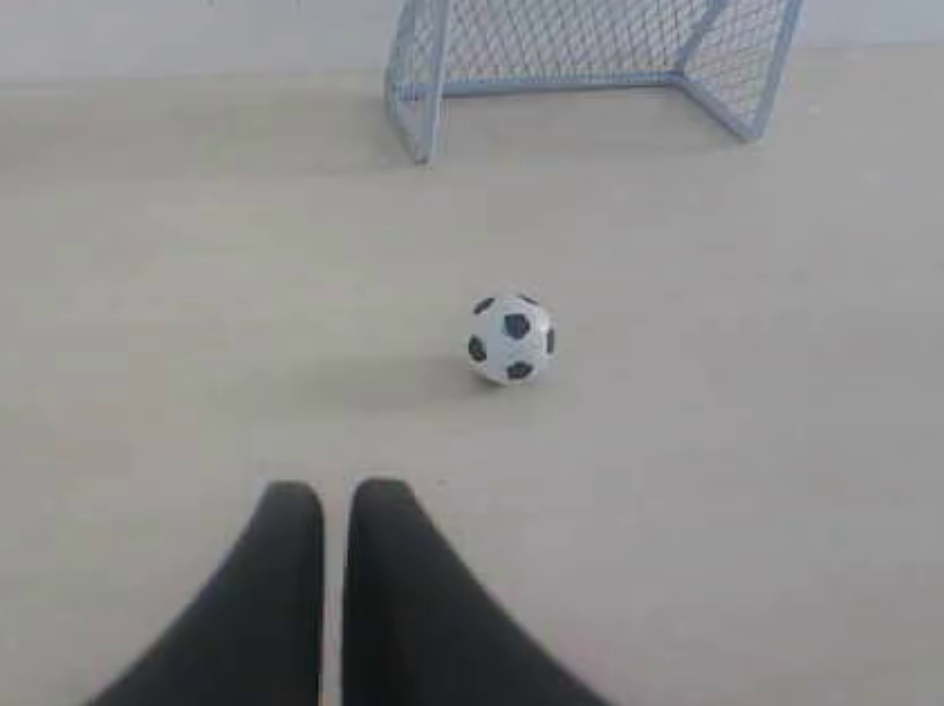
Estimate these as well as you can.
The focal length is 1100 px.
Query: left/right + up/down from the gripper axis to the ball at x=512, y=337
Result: Right by 0.063 m / down by 0.078 m.
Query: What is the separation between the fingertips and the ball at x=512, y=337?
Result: 0.298 m.
